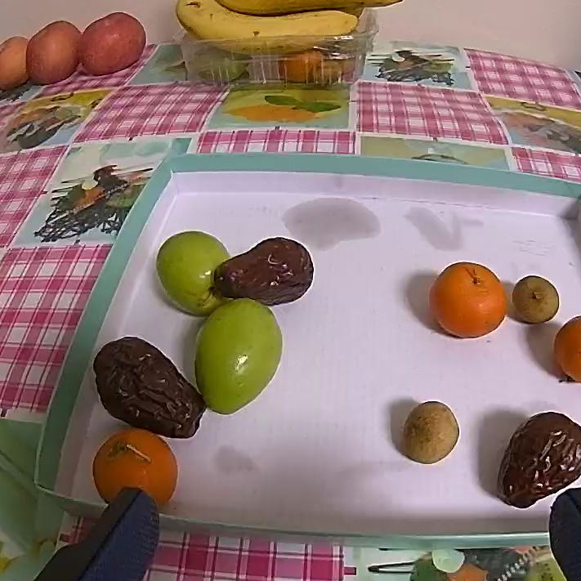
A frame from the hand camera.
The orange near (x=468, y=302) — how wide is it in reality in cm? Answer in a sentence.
I'd estimate 3.8 cm.

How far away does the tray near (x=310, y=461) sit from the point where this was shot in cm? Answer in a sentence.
The tray near (x=310, y=461) sits about 21.7 cm away.

